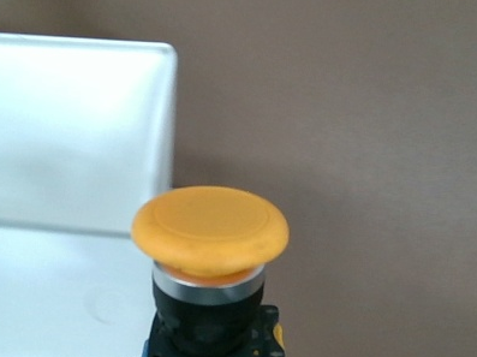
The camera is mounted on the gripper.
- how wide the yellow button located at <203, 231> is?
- Roughly 3.8 cm.
